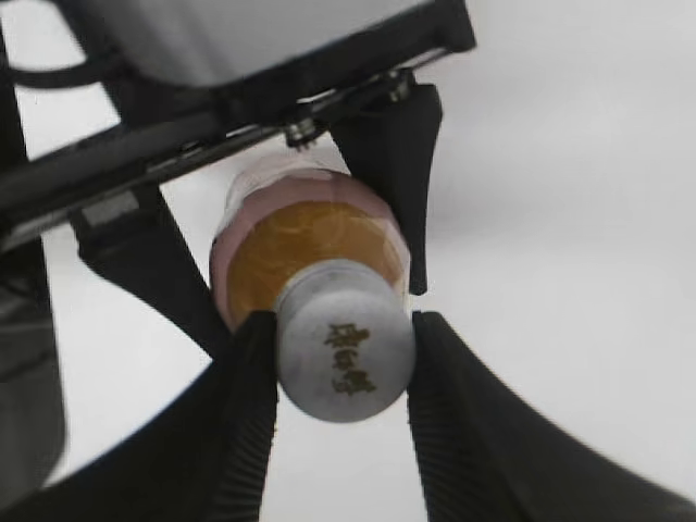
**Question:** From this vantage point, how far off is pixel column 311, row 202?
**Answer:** 15.0 centimetres

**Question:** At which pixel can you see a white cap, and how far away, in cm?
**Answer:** column 346, row 352, 10.3 centimetres

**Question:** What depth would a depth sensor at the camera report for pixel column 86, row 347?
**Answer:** 32.1 centimetres

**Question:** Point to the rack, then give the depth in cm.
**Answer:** There isn't a rack in this view.

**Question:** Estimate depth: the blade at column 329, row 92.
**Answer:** I can't tell, because I don't see any blade.

